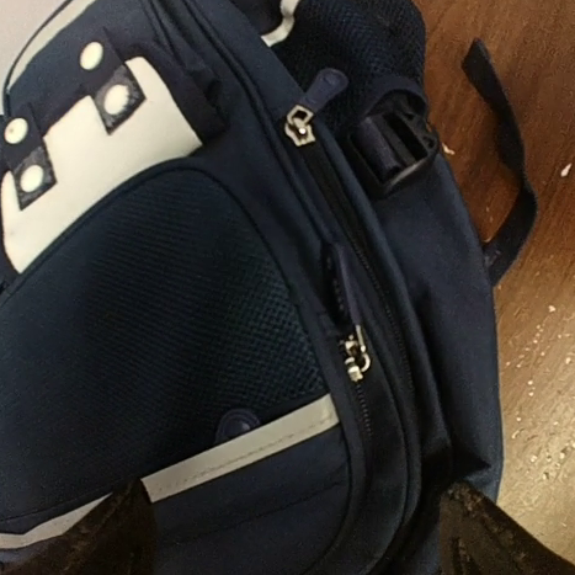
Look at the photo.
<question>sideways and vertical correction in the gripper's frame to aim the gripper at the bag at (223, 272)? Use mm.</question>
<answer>left 23mm, up 39mm</answer>
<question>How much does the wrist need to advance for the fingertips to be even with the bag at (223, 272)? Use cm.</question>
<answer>5.7cm</answer>
